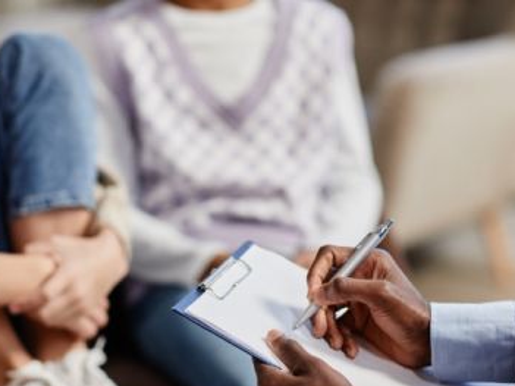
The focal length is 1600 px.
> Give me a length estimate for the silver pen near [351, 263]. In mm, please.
133
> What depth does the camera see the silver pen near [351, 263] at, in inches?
57
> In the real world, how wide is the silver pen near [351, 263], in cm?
1
